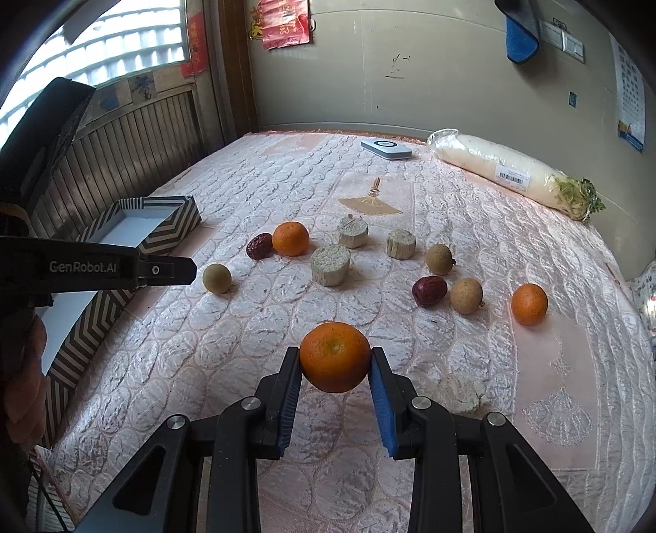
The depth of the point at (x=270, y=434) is 65 millimetres.
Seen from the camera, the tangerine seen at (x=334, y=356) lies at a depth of 104 millimetres.
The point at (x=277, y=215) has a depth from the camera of 270 millimetres.
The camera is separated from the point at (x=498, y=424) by 58 millimetres.
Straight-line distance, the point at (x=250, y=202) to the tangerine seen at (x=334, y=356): 257 millimetres.
